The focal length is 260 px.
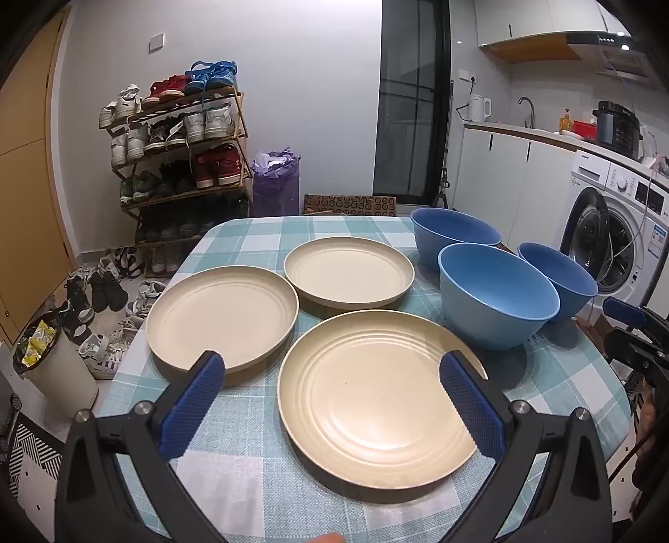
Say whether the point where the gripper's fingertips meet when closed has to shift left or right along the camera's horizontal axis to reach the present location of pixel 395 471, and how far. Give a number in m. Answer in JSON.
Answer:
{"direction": "right", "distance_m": 0.049}

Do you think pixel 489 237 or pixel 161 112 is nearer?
pixel 489 237

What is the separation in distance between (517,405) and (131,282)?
5.108 feet

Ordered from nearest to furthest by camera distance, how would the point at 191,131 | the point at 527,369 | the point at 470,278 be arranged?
the point at 527,369 → the point at 470,278 → the point at 191,131

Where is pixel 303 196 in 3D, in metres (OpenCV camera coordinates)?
(-0.152, -0.422, 1.287)

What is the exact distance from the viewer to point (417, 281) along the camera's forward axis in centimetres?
40.2

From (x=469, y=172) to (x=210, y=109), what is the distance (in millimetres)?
1886

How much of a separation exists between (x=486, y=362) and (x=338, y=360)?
0.582 ft

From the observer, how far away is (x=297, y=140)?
1130 mm

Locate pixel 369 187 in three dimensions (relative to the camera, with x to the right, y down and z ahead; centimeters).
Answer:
(19.6, -48.5, 131.4)

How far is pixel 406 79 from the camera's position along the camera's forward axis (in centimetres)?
149.3

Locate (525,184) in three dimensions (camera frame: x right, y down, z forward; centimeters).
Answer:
(118.3, -57.2, 117.4)

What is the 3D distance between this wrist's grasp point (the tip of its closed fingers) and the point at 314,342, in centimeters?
13.2

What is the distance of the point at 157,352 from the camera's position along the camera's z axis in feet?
0.753

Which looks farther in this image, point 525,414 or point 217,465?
point 217,465

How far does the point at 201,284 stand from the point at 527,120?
2482mm

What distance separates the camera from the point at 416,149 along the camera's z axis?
71.92 inches

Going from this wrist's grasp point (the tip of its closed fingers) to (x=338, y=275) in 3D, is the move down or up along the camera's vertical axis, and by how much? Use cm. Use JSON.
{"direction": "up", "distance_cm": 3.7}

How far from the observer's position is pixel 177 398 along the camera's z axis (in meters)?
0.067

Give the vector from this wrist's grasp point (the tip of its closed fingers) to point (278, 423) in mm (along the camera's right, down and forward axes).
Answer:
(-48, 94, 67)

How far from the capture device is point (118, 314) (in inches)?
34.37

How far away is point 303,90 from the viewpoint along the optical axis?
99.3cm

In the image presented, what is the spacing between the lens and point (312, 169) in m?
1.221

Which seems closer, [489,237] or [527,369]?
[527,369]

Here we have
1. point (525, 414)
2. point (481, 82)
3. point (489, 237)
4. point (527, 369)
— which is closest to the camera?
point (525, 414)

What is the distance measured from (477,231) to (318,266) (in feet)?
1.027

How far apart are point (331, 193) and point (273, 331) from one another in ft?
3.722
